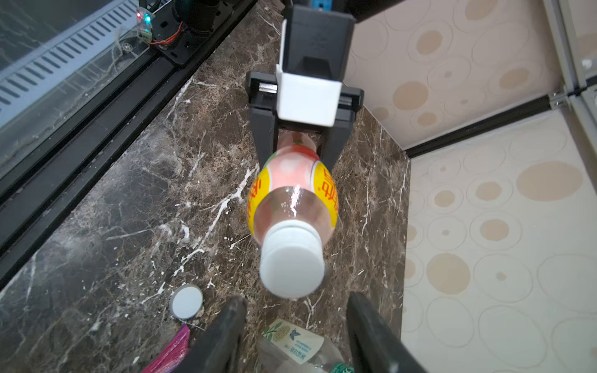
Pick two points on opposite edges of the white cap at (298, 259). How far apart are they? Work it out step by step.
Physical size ≈ 2.8 cm
Opposite edges: (261, 259), (323, 259)
Apparent size = 323 - 261 = 62 px
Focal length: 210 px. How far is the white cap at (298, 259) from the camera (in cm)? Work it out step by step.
Distance from the camera = focal length × physical size / apparent size = 210 × 2.8 / 62 = 9.5 cm
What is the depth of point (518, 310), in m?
0.45
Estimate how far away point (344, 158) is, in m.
0.57
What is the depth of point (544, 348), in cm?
39.9
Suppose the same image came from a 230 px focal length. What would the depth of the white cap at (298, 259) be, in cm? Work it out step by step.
Distance from the camera = focal length × physical size / apparent size = 230 × 2.8 / 62 = 10.4 cm
